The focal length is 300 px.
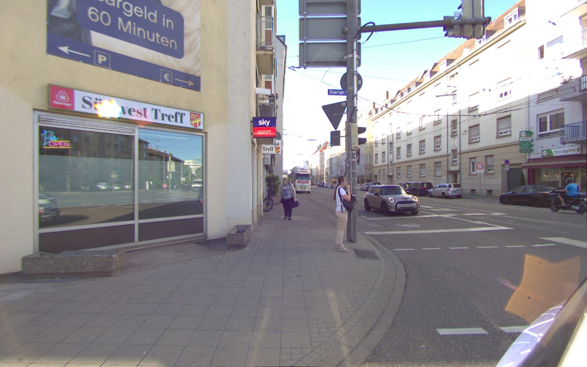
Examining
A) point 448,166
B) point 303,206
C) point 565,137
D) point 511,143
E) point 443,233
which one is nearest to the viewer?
point 443,233

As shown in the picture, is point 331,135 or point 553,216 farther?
point 553,216

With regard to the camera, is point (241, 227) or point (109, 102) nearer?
point (109, 102)

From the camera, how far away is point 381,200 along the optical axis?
1547cm

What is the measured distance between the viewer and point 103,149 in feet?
27.9

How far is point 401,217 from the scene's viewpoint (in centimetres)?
1332

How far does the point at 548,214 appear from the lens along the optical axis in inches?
518

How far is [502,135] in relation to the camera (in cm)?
2785

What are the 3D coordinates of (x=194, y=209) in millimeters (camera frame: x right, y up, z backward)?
(-2355, -703, -7519)

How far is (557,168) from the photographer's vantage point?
23.3 meters

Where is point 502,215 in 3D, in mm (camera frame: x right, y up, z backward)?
(8868, -1433, -12634)

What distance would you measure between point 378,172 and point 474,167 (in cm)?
2953

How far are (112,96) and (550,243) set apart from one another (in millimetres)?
10187

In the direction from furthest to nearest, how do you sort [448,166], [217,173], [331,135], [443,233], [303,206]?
[448,166], [303,206], [443,233], [331,135], [217,173]

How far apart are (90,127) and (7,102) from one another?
1189mm

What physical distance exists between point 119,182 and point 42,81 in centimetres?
211

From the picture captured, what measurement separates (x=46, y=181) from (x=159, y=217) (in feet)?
6.98

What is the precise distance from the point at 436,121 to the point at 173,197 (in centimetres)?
3978

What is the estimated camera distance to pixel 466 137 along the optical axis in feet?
109

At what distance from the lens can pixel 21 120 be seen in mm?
5058

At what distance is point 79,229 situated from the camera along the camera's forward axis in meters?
5.67

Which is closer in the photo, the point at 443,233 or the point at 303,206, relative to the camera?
the point at 443,233

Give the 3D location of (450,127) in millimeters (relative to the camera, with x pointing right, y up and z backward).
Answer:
(19166, 5990, -36087)
